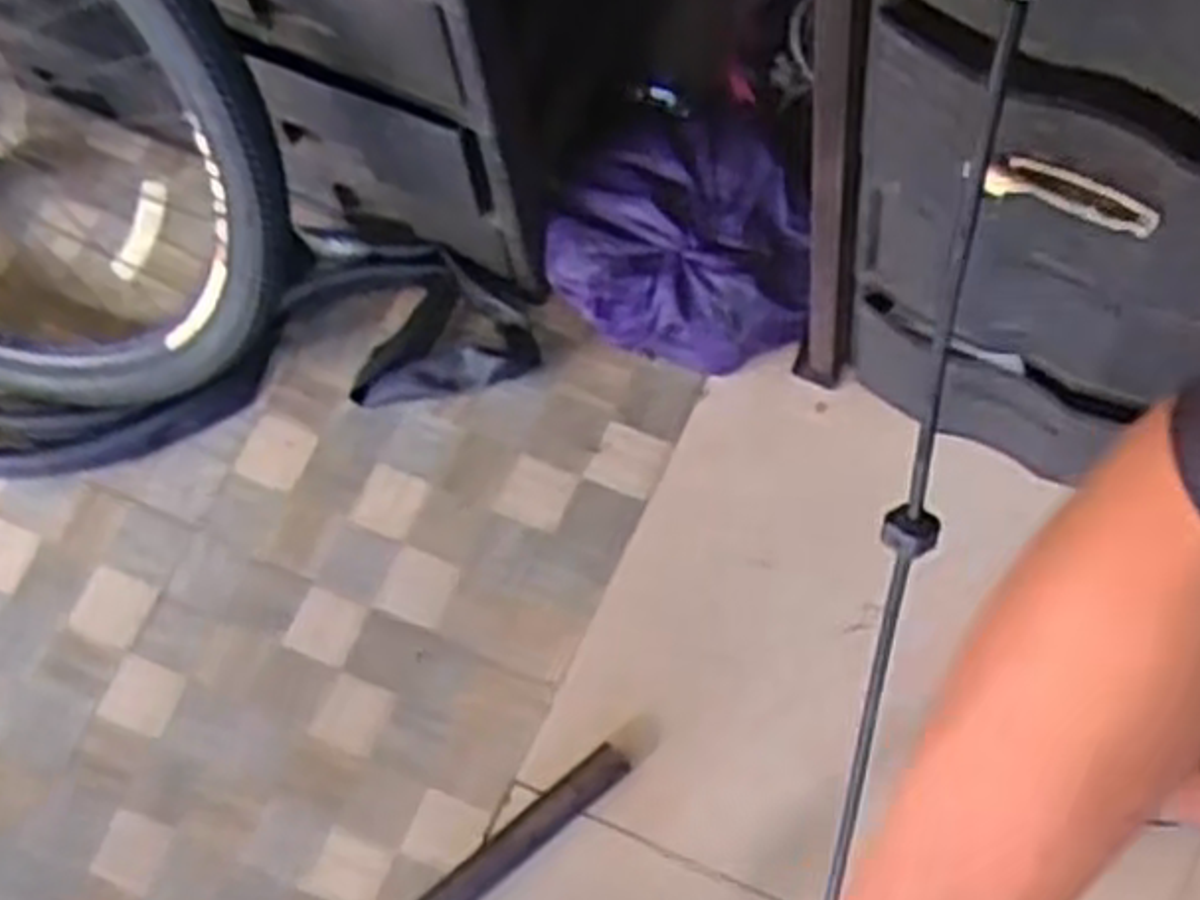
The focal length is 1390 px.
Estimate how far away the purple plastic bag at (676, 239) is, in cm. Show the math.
Edges: (700, 104), (700, 375)
Actual span: about 26.5 cm
Span in the image = 375 - 104 = 271 px
Depth = focal length * actual span / span in the image = 1390 * 26.5 / 271 = 135.9 cm
